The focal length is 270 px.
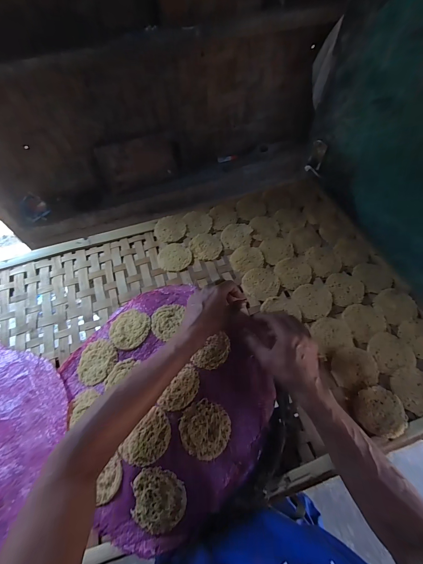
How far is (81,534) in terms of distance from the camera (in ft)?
0.845

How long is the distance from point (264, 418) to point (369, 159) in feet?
1.932

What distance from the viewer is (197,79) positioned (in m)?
0.760

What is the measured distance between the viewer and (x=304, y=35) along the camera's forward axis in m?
0.764

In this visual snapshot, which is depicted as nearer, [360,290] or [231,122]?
[360,290]

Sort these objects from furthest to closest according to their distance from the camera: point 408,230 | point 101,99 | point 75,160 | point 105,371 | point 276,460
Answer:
point 75,160
point 101,99
point 408,230
point 105,371
point 276,460

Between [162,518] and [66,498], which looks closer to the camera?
[66,498]

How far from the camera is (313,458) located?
42.3cm

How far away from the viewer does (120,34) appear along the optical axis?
622mm

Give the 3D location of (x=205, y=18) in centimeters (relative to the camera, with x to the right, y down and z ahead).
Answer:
(-1.4, -64.7, 65.9)

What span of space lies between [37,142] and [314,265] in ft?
2.722

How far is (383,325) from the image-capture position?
0.524 metres

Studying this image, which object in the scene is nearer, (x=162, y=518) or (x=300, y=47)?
(x=162, y=518)

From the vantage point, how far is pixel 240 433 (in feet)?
1.342

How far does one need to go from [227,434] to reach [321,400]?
147 mm

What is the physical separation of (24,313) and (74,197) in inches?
19.08

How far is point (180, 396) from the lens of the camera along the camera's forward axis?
0.437m

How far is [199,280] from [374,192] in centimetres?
46.1

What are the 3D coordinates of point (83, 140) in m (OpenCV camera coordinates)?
(-0.387, -0.428, 0.811)

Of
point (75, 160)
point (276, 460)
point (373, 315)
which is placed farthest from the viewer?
point (75, 160)

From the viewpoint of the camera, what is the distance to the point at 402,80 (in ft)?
1.568

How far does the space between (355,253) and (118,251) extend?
56.1 cm

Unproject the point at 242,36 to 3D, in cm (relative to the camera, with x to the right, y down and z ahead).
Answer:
(8.1, -64.8, 70.8)
